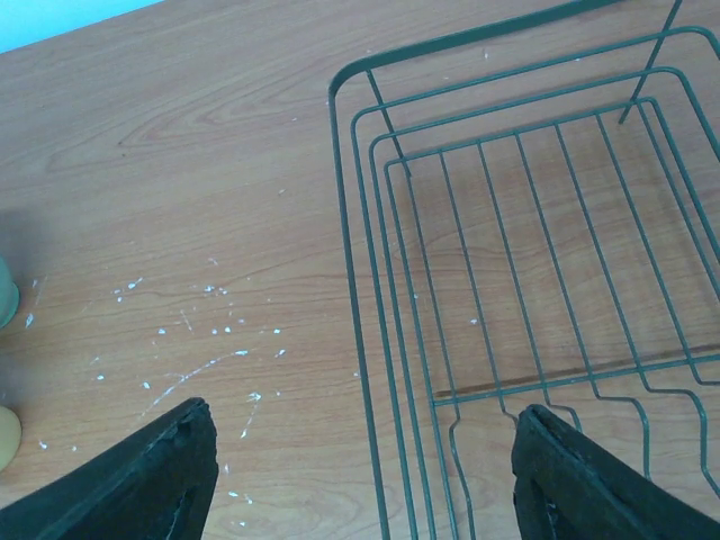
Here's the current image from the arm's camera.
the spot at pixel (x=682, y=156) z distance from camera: 13 inches
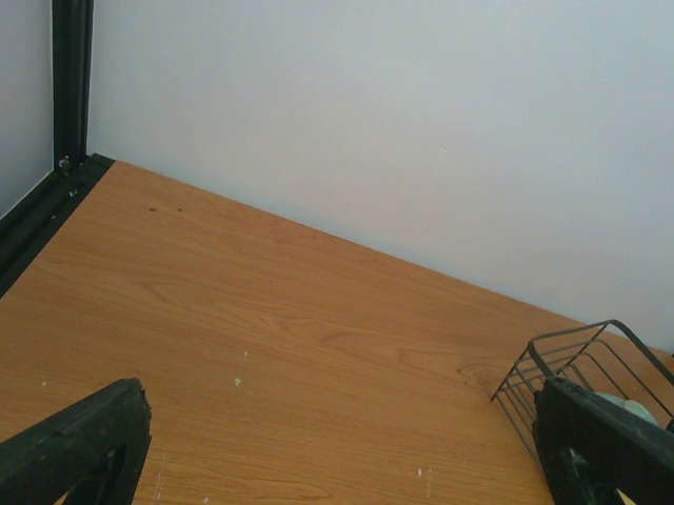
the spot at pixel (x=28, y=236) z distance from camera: 17 inches
